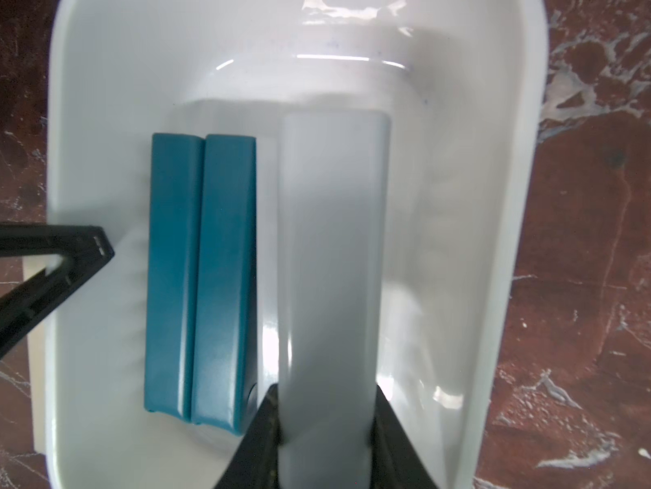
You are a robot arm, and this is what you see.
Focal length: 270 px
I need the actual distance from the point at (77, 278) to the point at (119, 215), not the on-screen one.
1 inch
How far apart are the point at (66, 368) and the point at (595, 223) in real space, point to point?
10 inches
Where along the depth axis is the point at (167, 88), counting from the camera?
5 inches
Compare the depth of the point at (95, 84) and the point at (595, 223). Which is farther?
the point at (595, 223)
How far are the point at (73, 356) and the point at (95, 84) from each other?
4 inches
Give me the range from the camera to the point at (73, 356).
5 inches
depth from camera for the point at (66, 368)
5 inches
